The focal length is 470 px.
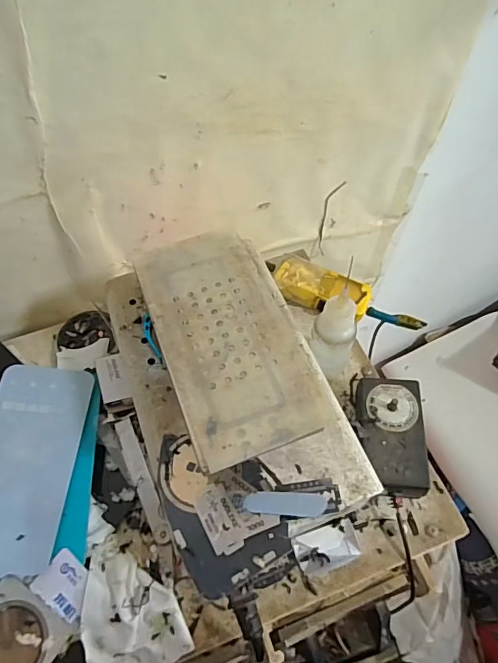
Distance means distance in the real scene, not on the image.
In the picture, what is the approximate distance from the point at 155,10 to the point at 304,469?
0.34 metres

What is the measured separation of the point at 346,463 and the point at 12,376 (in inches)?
11.47

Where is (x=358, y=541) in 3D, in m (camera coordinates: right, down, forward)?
(0.083, 0.159, 0.357)

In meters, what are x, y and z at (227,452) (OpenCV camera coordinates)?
(-0.012, 0.068, 0.265)

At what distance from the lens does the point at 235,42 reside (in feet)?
1.25

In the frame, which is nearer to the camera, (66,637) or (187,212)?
(66,637)

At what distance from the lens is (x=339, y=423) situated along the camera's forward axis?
1.073 feet

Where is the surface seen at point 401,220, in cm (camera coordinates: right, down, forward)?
(20.6, -15.0, 64.1)

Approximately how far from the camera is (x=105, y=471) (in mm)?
392

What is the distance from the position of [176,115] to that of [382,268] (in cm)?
41.9

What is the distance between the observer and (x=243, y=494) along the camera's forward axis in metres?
0.30

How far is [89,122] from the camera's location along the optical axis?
392mm

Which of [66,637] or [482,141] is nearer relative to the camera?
[66,637]

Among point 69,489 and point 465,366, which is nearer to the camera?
point 69,489

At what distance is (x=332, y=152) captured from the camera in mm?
500

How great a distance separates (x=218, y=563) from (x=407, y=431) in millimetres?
176

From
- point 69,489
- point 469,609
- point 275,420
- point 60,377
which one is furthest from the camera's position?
point 469,609

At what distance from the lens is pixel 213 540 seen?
288mm

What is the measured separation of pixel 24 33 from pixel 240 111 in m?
0.18

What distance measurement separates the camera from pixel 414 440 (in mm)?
363

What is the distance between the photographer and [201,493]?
30.4 centimetres

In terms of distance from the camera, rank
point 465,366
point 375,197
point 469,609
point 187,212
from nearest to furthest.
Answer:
point 187,212 < point 375,197 < point 465,366 < point 469,609

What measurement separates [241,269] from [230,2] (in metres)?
0.21
